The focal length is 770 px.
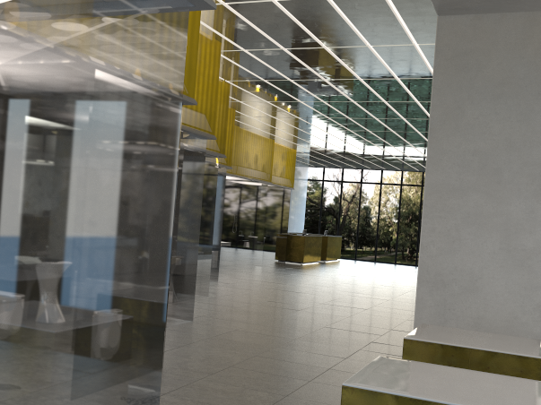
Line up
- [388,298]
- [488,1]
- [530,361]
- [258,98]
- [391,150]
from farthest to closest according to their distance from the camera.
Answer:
[391,150] > [388,298] > [258,98] > [488,1] > [530,361]

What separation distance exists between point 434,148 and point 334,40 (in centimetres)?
492

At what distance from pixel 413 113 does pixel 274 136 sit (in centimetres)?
1022

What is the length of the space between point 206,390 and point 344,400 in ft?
15.0

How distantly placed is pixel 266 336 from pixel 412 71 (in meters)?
7.33

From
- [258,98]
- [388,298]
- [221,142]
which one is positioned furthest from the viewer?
[388,298]

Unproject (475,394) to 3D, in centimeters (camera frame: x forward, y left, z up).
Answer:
(595, -142, -138)

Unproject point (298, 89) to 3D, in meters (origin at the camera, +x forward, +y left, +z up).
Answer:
(21.80, -0.72, 3.12)

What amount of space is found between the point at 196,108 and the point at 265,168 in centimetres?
2006

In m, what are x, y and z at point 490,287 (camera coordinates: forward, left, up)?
(11.39, -2.90, -1.16)

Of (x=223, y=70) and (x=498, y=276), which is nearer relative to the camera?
(x=498, y=276)

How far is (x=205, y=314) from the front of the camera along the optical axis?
17.4 metres

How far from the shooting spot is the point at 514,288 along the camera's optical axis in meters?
11.3

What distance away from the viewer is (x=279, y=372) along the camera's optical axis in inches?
464

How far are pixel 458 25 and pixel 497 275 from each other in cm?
352

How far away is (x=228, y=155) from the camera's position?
26.2 meters

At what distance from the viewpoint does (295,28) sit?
586 inches

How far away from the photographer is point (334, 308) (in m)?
21.5

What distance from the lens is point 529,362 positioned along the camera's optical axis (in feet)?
27.2

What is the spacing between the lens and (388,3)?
13208 millimetres

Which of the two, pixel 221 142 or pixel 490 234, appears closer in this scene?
pixel 490 234

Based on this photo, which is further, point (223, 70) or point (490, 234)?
point (223, 70)

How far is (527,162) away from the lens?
37.2 feet
